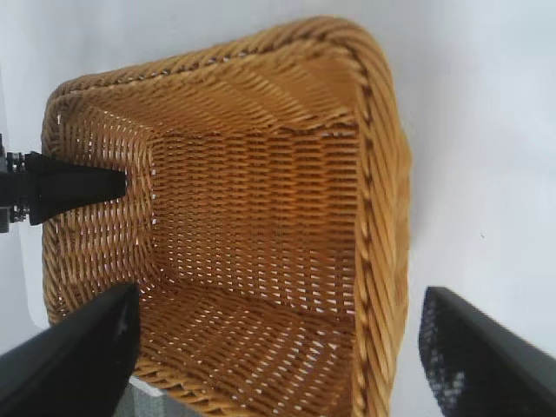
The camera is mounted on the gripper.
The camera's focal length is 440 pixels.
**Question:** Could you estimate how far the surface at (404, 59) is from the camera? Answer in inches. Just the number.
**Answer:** 10.5

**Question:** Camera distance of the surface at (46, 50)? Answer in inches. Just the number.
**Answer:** 21.2

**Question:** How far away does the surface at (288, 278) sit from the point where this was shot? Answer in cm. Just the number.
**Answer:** 32.8

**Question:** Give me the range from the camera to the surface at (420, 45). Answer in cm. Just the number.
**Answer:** 26.1

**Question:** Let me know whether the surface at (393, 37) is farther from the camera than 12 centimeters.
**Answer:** Yep.

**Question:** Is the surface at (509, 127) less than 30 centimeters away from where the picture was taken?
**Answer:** Yep.

